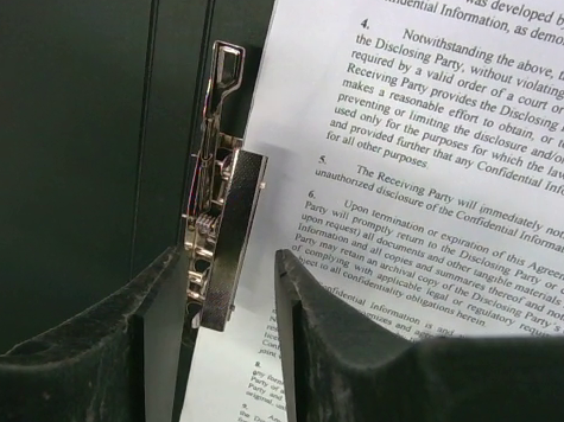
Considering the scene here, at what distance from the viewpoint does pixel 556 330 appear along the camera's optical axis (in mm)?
159

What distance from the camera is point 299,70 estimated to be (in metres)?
0.15

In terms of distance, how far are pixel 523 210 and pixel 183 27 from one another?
0.12 m

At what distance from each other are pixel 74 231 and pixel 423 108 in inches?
5.90

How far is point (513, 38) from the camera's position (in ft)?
0.43

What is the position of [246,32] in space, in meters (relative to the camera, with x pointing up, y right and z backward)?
(0.057, -0.012, -0.148)

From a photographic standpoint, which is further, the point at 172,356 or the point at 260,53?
the point at 260,53

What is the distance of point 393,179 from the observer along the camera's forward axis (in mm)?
153

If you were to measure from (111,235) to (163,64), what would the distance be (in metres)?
0.08

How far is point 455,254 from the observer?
15.7 cm

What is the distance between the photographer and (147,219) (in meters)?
0.18

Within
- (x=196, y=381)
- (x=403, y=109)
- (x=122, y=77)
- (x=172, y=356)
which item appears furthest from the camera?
(x=196, y=381)

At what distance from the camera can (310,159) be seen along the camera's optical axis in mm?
157

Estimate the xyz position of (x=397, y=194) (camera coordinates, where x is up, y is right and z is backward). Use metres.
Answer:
(0.005, 0.037, -0.154)

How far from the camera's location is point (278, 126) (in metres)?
0.15

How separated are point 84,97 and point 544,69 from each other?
0.500 feet

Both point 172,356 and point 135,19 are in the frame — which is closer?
point 172,356

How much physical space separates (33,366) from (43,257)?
0.611ft

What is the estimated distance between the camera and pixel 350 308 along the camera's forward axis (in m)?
0.10

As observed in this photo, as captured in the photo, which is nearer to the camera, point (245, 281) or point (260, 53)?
point (260, 53)

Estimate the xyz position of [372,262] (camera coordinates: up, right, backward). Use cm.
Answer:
(-1.8, 3.1, -16.6)

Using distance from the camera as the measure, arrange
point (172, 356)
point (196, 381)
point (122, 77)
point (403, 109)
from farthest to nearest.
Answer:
1. point (196, 381)
2. point (122, 77)
3. point (403, 109)
4. point (172, 356)

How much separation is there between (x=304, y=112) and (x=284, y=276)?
5.9 cm
